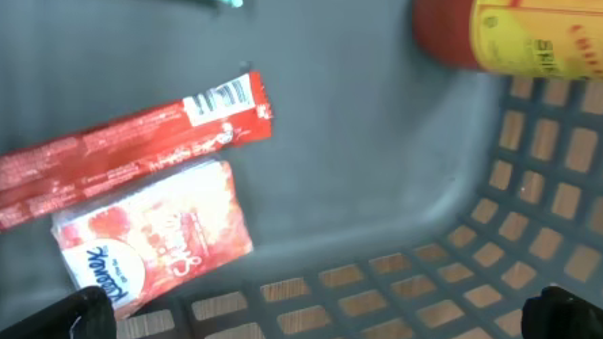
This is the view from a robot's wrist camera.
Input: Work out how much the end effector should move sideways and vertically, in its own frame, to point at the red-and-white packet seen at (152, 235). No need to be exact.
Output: Move 7cm left and 4cm down.
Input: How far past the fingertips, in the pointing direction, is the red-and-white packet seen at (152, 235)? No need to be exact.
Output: Around 8cm to go.
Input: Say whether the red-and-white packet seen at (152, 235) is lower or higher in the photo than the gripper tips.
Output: The red-and-white packet seen at (152, 235) is higher in the photo.
